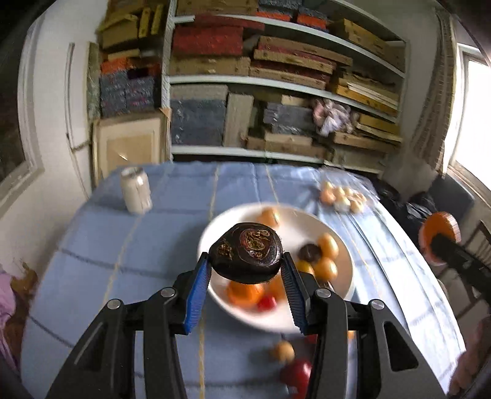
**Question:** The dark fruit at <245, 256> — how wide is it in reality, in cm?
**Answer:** Around 4.4 centimetres.

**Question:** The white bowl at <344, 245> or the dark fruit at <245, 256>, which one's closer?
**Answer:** The dark fruit.

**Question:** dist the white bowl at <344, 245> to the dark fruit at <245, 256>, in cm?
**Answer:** Around 27.1 centimetres.

